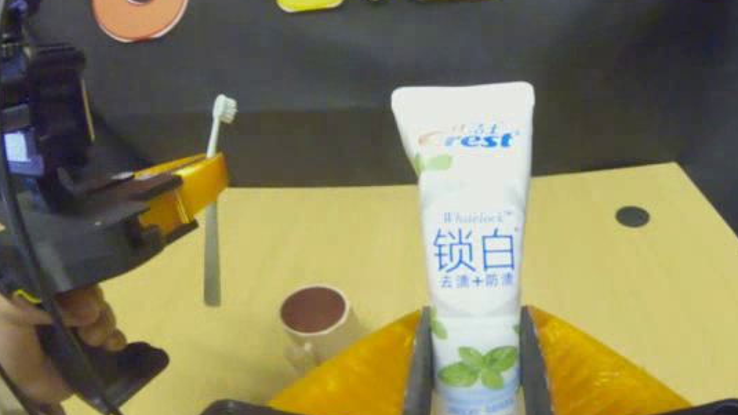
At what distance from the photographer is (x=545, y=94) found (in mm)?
598

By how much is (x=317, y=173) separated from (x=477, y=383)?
2.250 ft

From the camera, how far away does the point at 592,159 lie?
66.3 cm

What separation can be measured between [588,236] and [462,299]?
51.0cm

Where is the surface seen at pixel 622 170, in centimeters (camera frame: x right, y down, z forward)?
(42.7, -5.8, 66.1)

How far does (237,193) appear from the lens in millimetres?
843

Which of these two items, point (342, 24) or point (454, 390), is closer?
point (454, 390)

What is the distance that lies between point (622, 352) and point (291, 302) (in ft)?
1.14

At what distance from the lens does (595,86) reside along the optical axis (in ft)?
1.86

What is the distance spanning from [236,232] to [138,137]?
35.0 centimetres

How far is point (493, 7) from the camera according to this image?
0.53 m

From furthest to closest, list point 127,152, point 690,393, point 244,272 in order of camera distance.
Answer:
point 127,152 → point 244,272 → point 690,393

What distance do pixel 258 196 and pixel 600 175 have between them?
61.2cm

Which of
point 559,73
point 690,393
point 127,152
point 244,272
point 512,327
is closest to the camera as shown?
point 512,327

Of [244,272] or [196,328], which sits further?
[244,272]

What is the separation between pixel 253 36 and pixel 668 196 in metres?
0.73

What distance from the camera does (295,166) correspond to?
78.8cm

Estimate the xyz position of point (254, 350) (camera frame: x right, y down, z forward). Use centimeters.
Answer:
(-15.5, 21.2, 53.1)

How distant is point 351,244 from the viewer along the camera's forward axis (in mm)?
653

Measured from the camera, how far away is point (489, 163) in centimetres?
12.6

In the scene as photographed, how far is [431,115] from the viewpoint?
0.14m

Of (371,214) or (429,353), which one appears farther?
(371,214)

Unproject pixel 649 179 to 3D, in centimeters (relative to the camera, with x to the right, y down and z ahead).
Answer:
(45.6, -3.4, 62.5)
